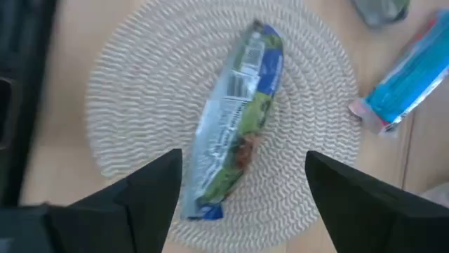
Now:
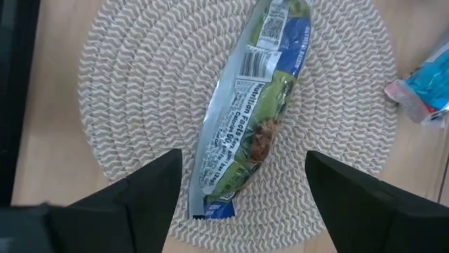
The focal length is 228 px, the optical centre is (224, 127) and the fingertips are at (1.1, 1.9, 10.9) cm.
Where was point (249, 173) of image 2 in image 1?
[234, 178]
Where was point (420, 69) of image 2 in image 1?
[375, 90]
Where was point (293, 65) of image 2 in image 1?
[270, 87]
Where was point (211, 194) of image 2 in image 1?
[202, 196]
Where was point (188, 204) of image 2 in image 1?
[183, 207]
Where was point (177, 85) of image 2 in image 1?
[172, 104]
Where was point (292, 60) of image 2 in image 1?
[269, 83]
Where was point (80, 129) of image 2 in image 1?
[86, 144]
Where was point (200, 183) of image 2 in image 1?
[193, 188]
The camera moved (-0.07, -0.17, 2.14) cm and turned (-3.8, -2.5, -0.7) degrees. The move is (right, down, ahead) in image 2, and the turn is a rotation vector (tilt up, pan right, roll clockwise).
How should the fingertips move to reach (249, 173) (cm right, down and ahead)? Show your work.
In image 1: (234, 178)
Lens distortion: small
With the camera's turn undone = (234, 178) rotated by (3.8, 2.5, 0.7) degrees = (243, 163)
Disparity in y = 163 − 173 = -10 px
Pixels from centre = 163 − 127 = 36 px
Depth = (focal length × move down − pixels from centre × move ahead) ÷ disparity = (228 × (-0.17) − 36 × 2.14) ÷ (-10) = (-38.76 − 77.04) ÷ (-10) = -115.8 ÷ (-10) = 11.6 cm
Right of the camera = (x − centre x) × depth ÷ focal length = (249 − 224) × 11.6 ÷ 228 = 1.3 cm
Down from the camera = (y − centre y) × depth ÷ focal length = (173 − 127) × 11.6 ÷ 228 = 2.3 cm
From the fingertips = (right, down, depth) − fingertips = (1.3, 2.3, 11.6) − (1.1, 1.9, 10.9) = (0.2, 0.4, 0.7) cm
Between the fingers? yes
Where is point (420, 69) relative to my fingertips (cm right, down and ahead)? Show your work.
In image 1: (375, 90)
Lens distortion: small
With the camera's turn undone = (375, 90) rotated by (3.8, 2.5, 0.7) degrees = (392, 75)
Disparity in x = 392 − 420 = -28 px
Pixels from centre = 392 − 224 = 168 px
Depth = (focal length × move right − pixels from centre × move ahead) ÷ disparity = (228 × (-0.07) − 168 × 2.14) ÷ (-28) = (-15.96 − 359.52) ÷ (-28) = -375.48 ÷ (-28) = 13.4 cm
Right of the camera ≈ 11.7 cm
Down from the camera ≈ -3.4 cm
From the fingertips = (right, down, depth) − fingertips = (11.7, -3.4, 13.4) − (1.1, 1.9, 10.9) = (10.6, -5.3, 2.5) cm
Between the fingers? no
